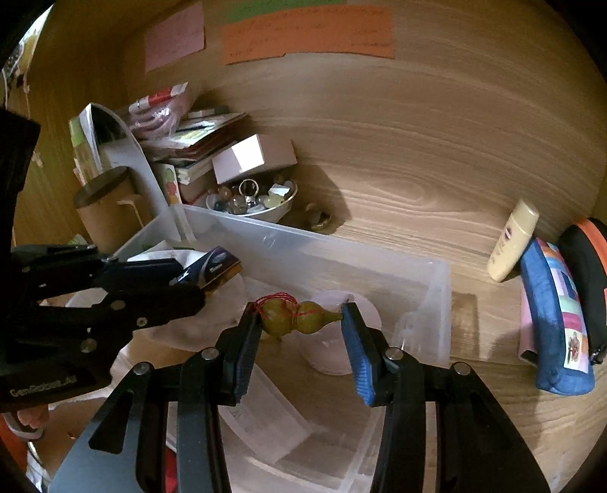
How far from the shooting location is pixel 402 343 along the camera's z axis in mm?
161

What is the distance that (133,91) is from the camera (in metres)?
0.281

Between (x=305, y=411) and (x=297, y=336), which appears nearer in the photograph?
(x=305, y=411)

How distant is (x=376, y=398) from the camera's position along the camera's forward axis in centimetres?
6.1

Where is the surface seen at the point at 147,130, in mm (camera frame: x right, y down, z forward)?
(-184, -147, 209)

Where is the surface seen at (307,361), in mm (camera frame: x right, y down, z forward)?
(6, 84, 165)

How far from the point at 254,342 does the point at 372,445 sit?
0.384 ft

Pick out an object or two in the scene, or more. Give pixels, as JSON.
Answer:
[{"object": "blue pouch", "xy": [555, 322]}]

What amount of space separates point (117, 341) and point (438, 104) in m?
0.300

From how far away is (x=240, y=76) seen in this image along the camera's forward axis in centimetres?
22.6

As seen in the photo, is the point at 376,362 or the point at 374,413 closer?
the point at 376,362

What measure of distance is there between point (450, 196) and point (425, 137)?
0.246 ft

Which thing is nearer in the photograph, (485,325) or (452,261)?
(485,325)

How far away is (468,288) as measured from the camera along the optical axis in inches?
8.22

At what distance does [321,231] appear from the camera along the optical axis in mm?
289

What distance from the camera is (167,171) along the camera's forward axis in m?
0.226

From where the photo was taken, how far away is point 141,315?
86mm

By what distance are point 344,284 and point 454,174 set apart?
0.581 feet
